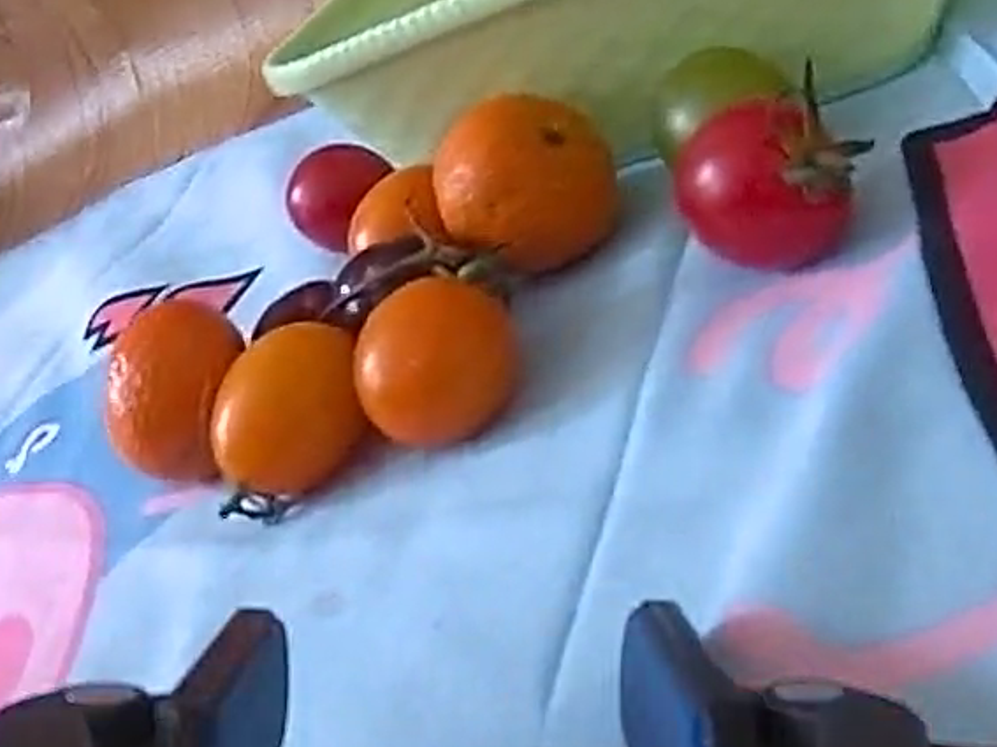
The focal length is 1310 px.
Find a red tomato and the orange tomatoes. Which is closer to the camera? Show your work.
Red tomato: at (760, 180), depth: about 21.0 cm
Orange tomatoes: at (366, 369), depth: about 23.3 cm
Comparison: 21.0 < 23.3
Closer to the camera: red tomato
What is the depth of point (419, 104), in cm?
28.4
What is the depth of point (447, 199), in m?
0.263
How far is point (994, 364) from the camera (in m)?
0.171
